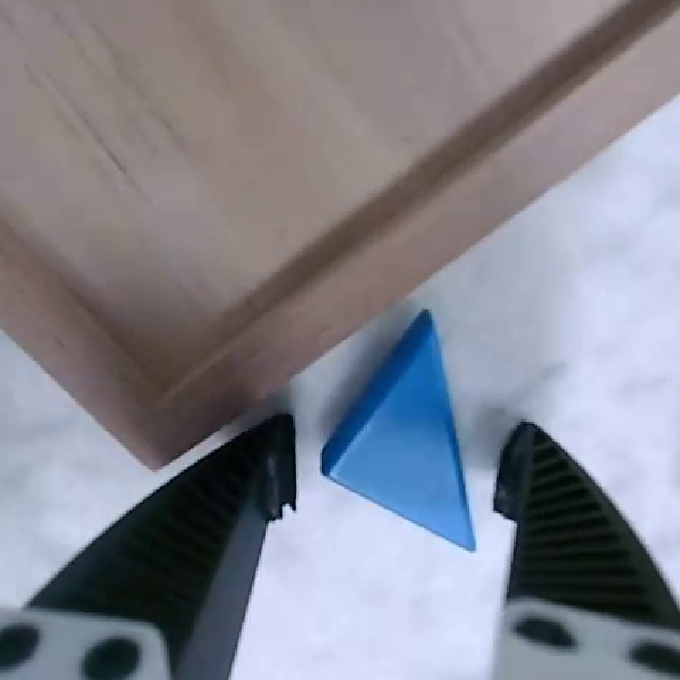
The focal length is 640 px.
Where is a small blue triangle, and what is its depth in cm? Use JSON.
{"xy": [408, 444], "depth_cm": 11.7}
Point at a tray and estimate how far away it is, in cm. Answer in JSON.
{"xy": [213, 186], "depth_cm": 10.7}
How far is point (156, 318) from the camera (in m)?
0.113
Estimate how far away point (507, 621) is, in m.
0.075
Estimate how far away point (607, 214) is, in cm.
11.5
